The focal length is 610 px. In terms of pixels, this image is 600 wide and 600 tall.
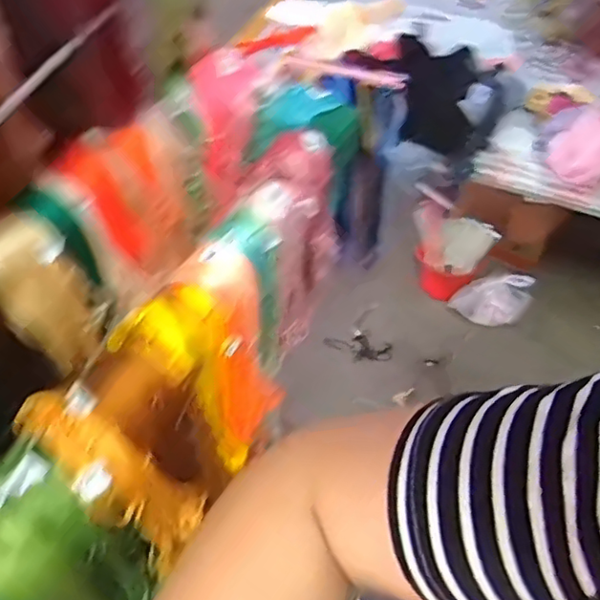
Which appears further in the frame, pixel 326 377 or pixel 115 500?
pixel 326 377

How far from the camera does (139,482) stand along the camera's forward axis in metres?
0.48

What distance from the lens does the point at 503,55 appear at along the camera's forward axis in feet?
5.50

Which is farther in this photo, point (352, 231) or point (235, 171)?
point (352, 231)

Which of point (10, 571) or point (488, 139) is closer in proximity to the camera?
point (10, 571)

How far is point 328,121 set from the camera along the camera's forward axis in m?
0.73

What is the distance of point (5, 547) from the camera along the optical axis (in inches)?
16.42

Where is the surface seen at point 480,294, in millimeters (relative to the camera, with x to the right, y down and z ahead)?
(528, -15, 1774)

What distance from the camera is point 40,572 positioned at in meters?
0.43

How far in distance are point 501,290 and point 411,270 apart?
0.29m

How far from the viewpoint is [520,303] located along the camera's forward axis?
1782 mm

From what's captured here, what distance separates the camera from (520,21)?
181.6 centimetres

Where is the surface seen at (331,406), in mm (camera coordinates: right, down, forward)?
(92, 315, 1799)

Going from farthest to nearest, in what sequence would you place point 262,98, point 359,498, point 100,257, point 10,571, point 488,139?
point 488,139, point 262,98, point 100,257, point 10,571, point 359,498

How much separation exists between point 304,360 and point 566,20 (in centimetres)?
122.5

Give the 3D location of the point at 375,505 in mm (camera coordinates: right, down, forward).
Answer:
(37, 101, 296)

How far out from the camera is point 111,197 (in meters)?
0.64

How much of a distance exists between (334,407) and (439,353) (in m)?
0.35

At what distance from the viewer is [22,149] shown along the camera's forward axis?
0.56 m

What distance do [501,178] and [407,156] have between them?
218 millimetres

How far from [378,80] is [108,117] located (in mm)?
1026

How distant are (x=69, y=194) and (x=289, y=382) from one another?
4.030 ft

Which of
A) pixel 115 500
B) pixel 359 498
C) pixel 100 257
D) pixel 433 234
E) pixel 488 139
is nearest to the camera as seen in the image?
pixel 359 498
